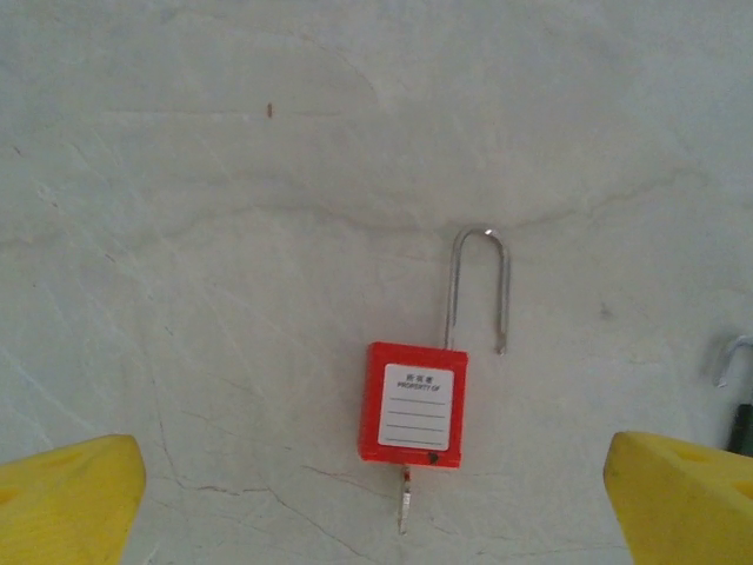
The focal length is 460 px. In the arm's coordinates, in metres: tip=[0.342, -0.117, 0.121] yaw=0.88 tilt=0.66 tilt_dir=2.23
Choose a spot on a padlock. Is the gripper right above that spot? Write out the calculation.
Padlock: pixel (414, 393)
Spot straight below the gripper: (331, 413)
Error right in the picture ≈ 0.030 m
Error up in the picture ≈ 0.008 m
Picture right, in the arm's axes = (cos(yaw), sin(yaw)) = (cos(0.88), sin(0.88)) = (0.637, 0.771)
Picture up, in the arm's axes = (-sin(yaw), cos(yaw)) = (-0.771, 0.637)
Move = error right · picture right + error up · picture up = 0.030 · (0.637, 0.771) + 0.008 · (-0.771, 0.637) = (0.013, 0.028) m
Target = tip + move = (0.342, -0.117) + (0.013, 0.028) = (0.355, -0.089) m
Length of the move = √(0.013² + 0.028²) = 0.031 m
Lined up (within 0.02 m)? 0.031 ≥ 0.02, so no
